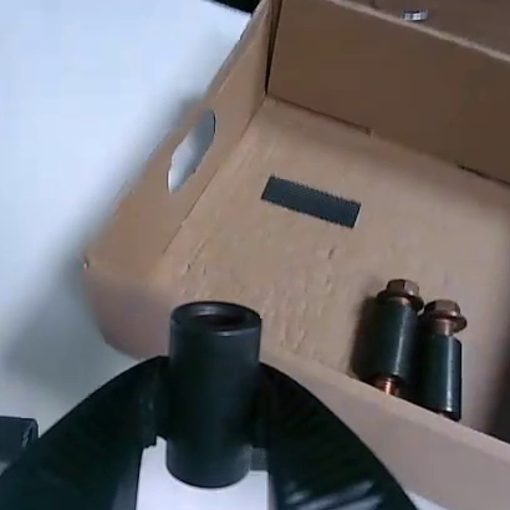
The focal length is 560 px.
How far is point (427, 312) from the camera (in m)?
0.244
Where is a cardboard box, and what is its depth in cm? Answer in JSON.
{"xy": [407, 87], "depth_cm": 28.3}
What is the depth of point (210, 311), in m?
0.136
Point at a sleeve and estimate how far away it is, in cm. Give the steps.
Location: (214, 375)
Edge pixels: (206, 488), (217, 303)
Span in pixels = √((217 − 206)² + (488 − 303)²) = 185 px
Actual span ≈ 4.4 cm
Distance from the camera = focal length × actual span ÷ span in pixels = 560 × 4.4 ÷ 185 = 13.3 cm
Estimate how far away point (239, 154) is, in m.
0.305
